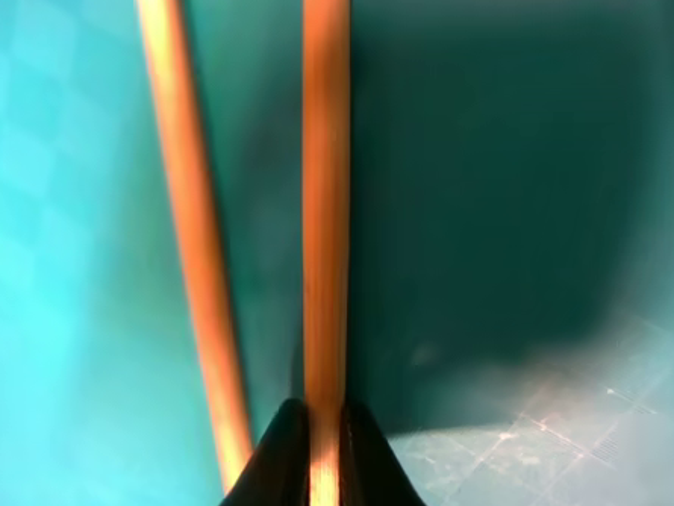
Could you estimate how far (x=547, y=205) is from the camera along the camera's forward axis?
0.077 m

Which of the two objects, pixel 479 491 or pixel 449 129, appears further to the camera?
pixel 479 491

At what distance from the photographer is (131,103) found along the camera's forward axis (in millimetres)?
90

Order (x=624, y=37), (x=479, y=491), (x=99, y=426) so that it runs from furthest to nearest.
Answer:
(x=99, y=426) → (x=479, y=491) → (x=624, y=37)

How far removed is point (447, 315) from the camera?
8.7cm

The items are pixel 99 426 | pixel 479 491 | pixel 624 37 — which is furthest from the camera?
pixel 99 426

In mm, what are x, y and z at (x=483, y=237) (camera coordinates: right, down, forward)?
(24, -3, 81)

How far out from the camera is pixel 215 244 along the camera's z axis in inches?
3.68

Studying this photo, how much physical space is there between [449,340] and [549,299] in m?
0.018

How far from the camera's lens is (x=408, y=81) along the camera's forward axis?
0.076 m

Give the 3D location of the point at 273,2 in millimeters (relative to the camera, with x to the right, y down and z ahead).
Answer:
(-10, -39, 76)

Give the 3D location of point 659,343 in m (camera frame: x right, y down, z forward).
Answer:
(0.051, 0.014, 0.079)

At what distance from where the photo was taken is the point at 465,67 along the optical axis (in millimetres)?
73

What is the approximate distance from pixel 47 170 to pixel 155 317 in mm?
38

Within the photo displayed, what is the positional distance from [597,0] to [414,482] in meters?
0.090

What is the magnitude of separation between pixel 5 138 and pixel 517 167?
0.101 metres

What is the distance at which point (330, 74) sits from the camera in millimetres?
76

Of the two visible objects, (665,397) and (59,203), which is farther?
(59,203)

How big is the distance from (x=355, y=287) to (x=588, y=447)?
5.0 centimetres

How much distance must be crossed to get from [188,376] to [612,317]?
0.083 meters

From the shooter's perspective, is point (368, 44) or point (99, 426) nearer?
point (368, 44)

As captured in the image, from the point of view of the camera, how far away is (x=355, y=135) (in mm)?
80

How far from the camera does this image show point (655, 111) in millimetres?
69
